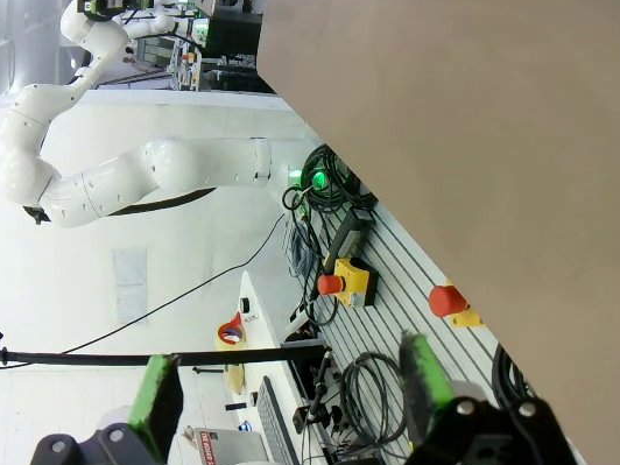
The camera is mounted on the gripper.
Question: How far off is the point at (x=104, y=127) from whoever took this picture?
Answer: 41.5 inches

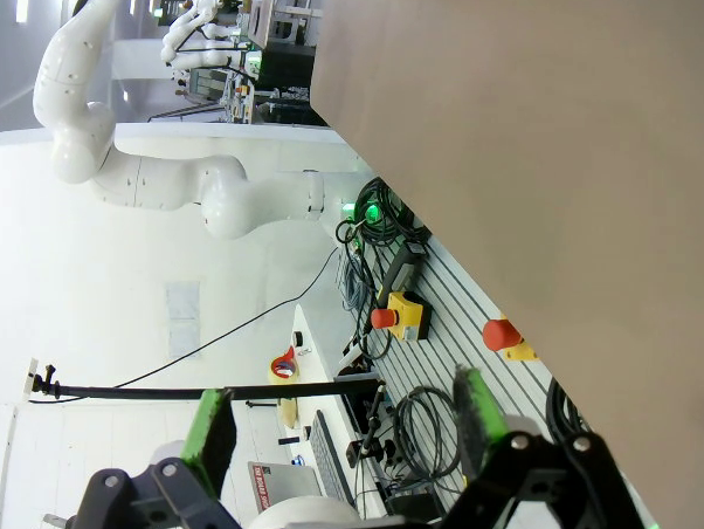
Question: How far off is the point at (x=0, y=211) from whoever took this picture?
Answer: 39.2 inches

